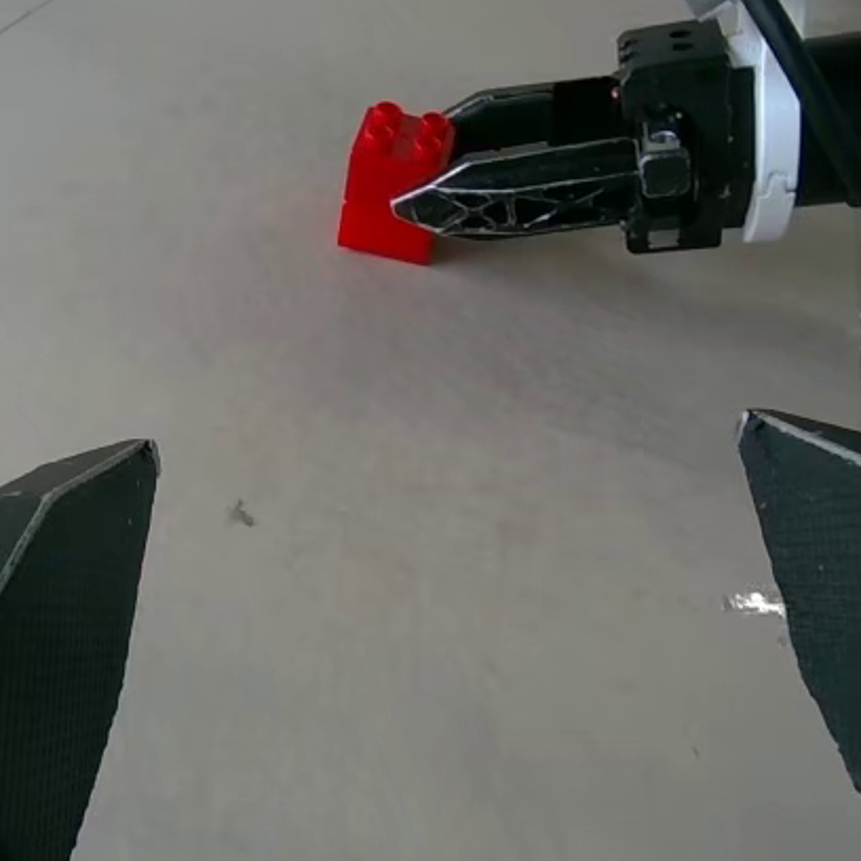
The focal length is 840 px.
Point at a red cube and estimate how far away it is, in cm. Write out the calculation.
Position in the image: (387, 184)
Edge pixels: (381, 255), (408, 114)
Size in the image = sqrt((408 - 381)^2 + (255 - 114)^2) = 144 px
Physical size: about 4.6 cm
Depth = focal length * physical size / size in the image = 840 * 4.6 / 144 = 26.8 cm
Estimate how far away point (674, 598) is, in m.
0.20
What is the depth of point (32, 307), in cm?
25.1
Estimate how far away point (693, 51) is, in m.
0.21
